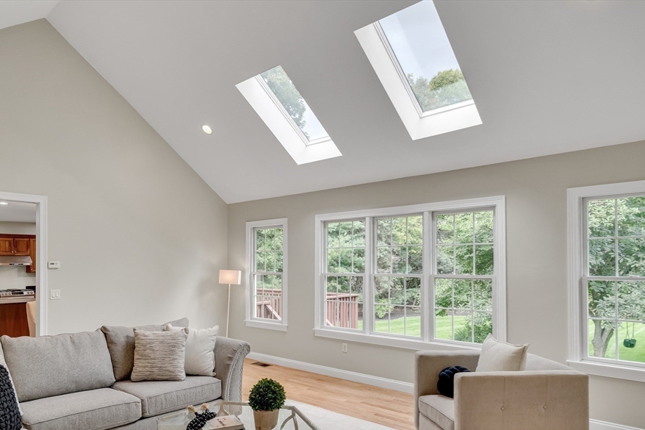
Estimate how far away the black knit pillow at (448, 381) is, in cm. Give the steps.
Edges: (460, 365), (441, 394)
Physical span ~ 25.2 cm
Apparent span = sqrt((460 - 441)**2 + (394 - 365)**2) = 35 px
Focal length ~ 430 px
Depth = focal length * physical span / apparent span = 430 * 25.2 / 35 = 309.6 cm
